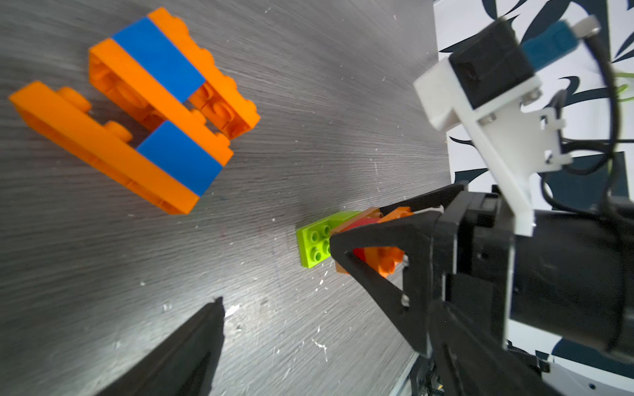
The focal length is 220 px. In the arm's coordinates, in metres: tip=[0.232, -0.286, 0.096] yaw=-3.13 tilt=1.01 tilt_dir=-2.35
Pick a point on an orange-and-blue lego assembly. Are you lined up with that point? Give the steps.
Orange-and-blue lego assembly: pixel (150, 69)
Where the gripper would land if it went straight down: (231, 286)
Gap right in the image: about -0.061 m
Gap up in the image: about 0.102 m
Image right, in the arm's axes = (cos(yaw), sin(yaw)) = (cos(-3.13), sin(-3.13)) = (-1.000, -0.012)
Image up, in the arm's axes = (-sin(yaw), cos(yaw)) = (0.012, -1.000)
Move = gap right * image right + gap up * image up = -0.061 * (-1.000, -0.012) + 0.102 * (0.012, -1.000) = (0.062, -0.101) m
Target = tip + move = (0.232, -0.286) + (0.062, -0.101) = (0.294, -0.387) m
Distance to move = sqrt(0.062^2 + (-0.101)^2) = 0.119 m
Lined up (within 0.02 m)? 0.119 >= 0.02, so no
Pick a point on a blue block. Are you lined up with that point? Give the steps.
Blue block: pixel (142, 39)
Where the gripper would land if it went straight down: (231, 286)
Gap right in the image: about -0.065 m
Gap up in the image: about 0.113 m
Image right, in the arm's axes = (cos(yaw), sin(yaw)) = (cos(-3.13), sin(-3.13)) = (-1.000, -0.012)
Image up, in the arm's axes = (-sin(yaw), cos(yaw)) = (0.012, -1.000)
Move = gap right * image right + gap up * image up = -0.065 * (-1.000, -0.012) + 0.113 * (0.012, -1.000) = (0.066, -0.112) m
Target = tip + move = (0.232, -0.286) + (0.066, -0.112) = (0.298, -0.398) m
Distance to move = sqrt(0.066^2 + (-0.112)^2) = 0.130 m
Lined up (within 0.02 m)? 0.130 >= 0.02, so no
